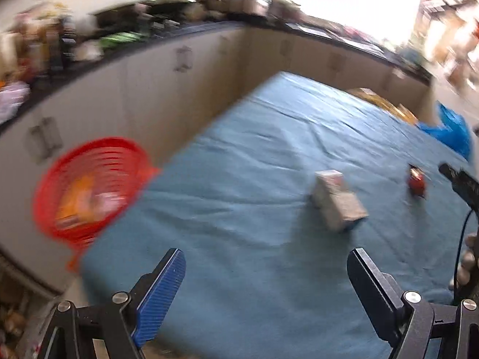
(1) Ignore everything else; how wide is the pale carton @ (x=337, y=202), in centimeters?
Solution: 4.8 cm
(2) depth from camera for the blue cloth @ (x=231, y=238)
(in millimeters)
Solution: 241 mm
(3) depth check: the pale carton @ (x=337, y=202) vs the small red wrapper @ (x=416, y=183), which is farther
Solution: the small red wrapper
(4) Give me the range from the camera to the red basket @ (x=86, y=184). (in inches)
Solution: 11.3 in
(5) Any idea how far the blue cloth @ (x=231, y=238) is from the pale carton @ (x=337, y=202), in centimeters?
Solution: 13.2 cm
